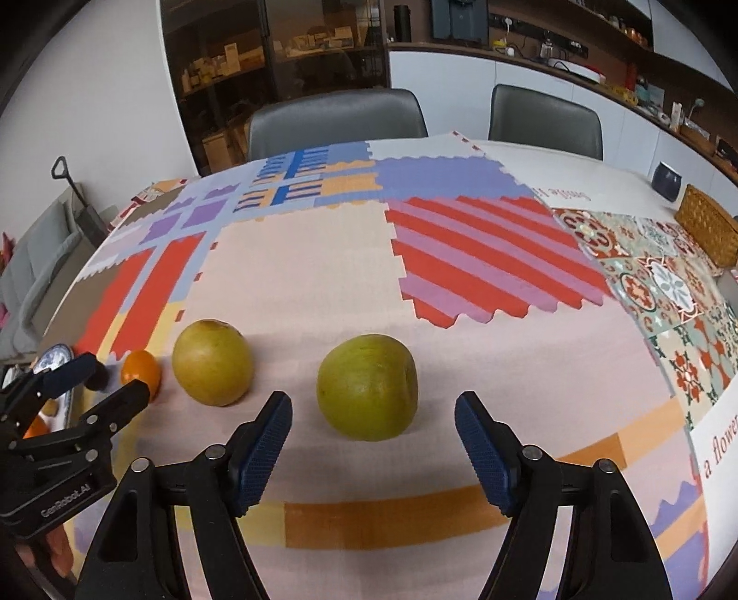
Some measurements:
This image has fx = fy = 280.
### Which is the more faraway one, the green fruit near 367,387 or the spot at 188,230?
the spot at 188,230

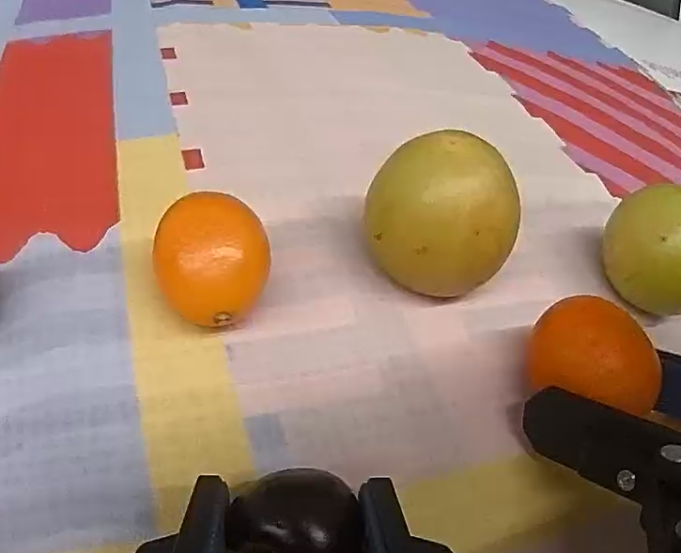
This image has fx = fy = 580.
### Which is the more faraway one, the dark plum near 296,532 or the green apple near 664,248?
the green apple

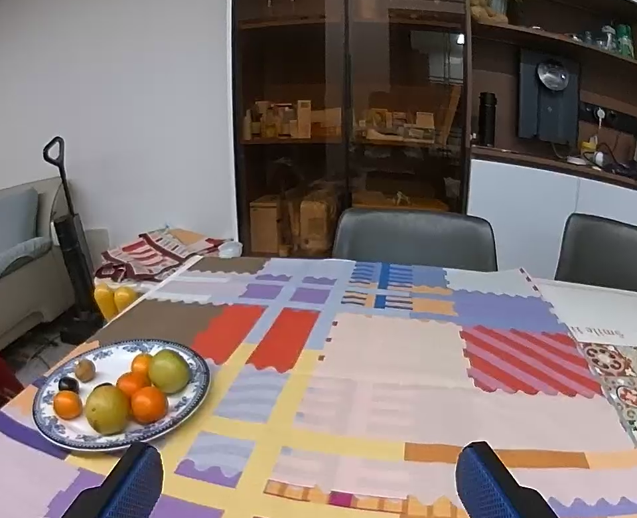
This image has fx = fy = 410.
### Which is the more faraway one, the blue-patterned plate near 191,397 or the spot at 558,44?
the spot at 558,44

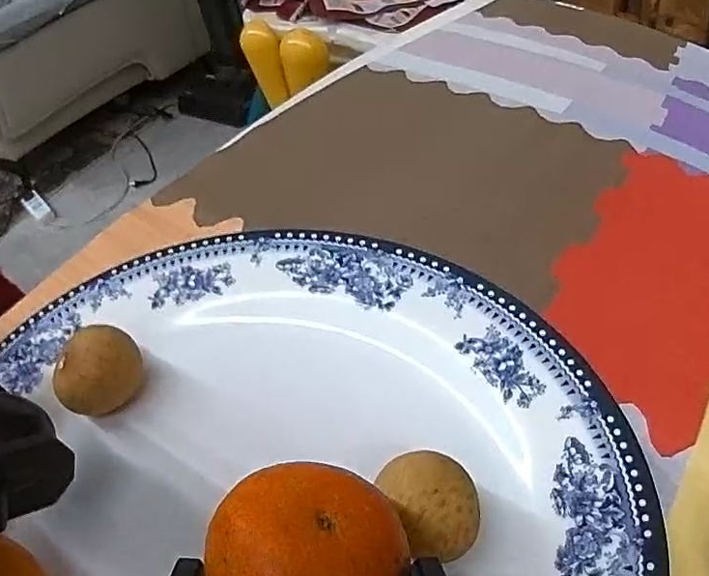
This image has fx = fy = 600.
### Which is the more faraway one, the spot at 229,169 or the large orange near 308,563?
the spot at 229,169

